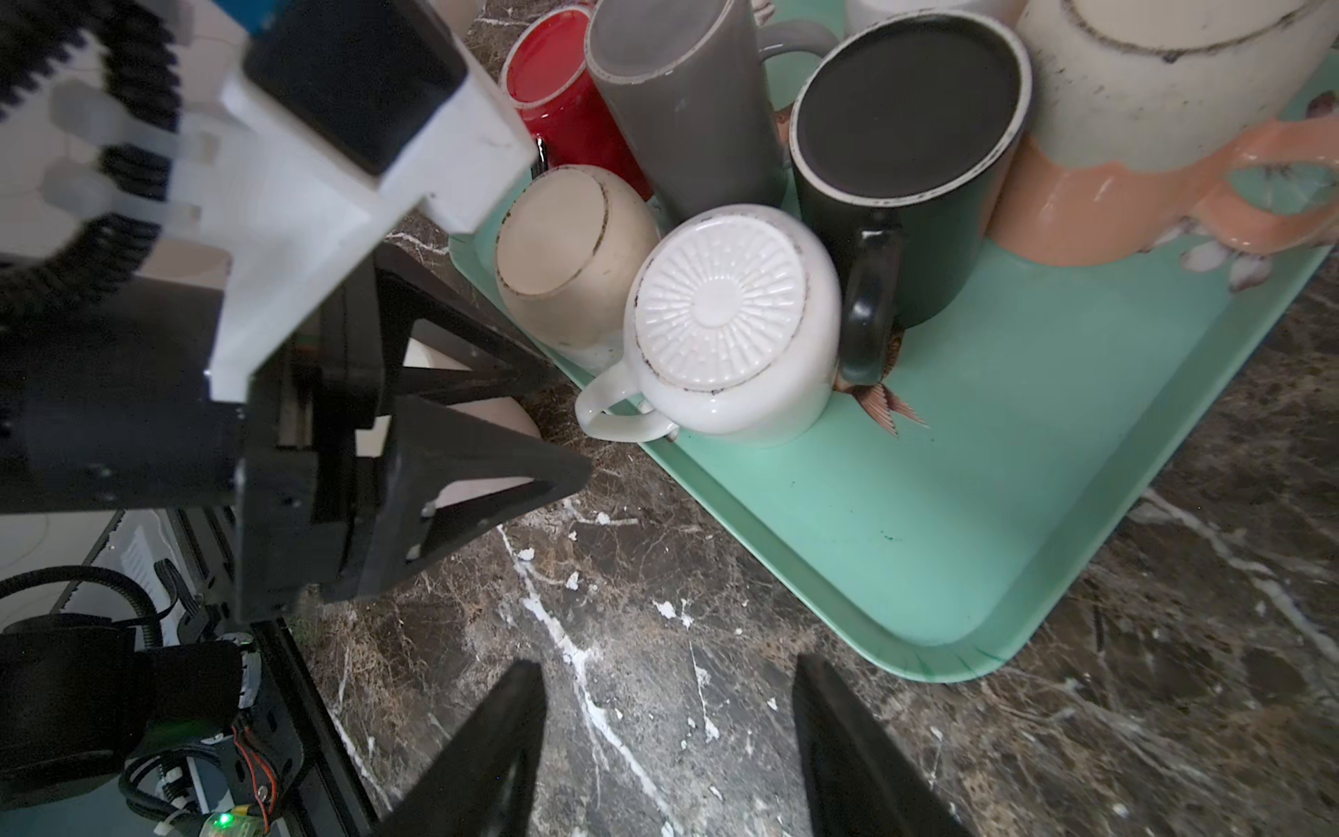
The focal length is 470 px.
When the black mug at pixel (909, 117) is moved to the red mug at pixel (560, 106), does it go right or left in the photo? left
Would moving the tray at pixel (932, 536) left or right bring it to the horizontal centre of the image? left
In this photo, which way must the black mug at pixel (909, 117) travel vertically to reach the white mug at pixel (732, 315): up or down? down
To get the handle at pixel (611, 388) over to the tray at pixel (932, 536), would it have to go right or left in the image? right
